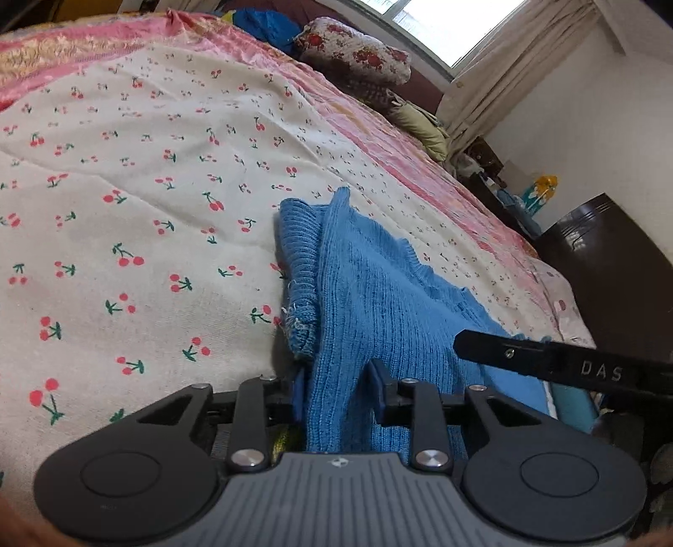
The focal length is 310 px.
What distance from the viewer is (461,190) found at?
37.76 inches

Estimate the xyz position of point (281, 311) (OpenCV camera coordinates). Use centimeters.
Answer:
(-3.1, 1.0, 16.7)

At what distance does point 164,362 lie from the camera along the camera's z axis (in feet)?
0.37

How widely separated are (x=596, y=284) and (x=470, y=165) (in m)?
1.19

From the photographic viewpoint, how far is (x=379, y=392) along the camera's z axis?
0.11 metres

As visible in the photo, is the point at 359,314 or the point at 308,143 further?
the point at 308,143

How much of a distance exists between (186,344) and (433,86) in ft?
7.42

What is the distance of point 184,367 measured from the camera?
0.12m

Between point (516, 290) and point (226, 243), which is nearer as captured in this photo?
point (226, 243)

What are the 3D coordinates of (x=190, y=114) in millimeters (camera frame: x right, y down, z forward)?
(-136, -163, 230)

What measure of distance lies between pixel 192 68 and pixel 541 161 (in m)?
2.32

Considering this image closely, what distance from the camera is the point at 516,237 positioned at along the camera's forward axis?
4.309 feet

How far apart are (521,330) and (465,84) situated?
76.78 inches

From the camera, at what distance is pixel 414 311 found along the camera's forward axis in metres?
0.20

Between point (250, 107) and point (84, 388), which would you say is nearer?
point (84, 388)

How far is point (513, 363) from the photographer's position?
0.489 feet

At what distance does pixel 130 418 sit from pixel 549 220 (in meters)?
2.14

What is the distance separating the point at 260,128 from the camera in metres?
0.30

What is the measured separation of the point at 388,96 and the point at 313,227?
66.51 inches

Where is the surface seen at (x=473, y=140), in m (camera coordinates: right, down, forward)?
(0.981, -1.108, 1.945)

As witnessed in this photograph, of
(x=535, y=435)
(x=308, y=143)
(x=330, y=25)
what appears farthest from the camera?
(x=330, y=25)

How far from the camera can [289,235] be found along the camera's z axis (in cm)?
19.5

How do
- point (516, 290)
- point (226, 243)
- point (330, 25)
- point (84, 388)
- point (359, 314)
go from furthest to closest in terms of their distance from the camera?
point (330, 25) → point (516, 290) → point (226, 243) → point (359, 314) → point (84, 388)
